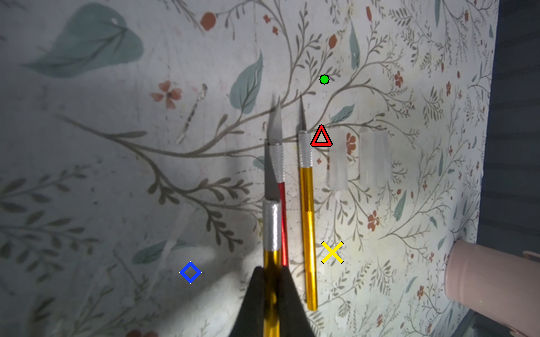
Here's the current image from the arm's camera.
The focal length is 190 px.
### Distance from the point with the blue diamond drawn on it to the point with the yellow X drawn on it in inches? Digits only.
4.0

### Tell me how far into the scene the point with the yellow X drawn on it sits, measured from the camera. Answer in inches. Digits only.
5.6

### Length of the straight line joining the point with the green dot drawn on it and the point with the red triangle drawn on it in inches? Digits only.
1.3

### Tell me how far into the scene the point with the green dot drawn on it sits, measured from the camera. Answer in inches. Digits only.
4.9

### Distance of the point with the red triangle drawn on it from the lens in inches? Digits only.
5.0

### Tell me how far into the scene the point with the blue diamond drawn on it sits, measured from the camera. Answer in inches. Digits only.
3.5

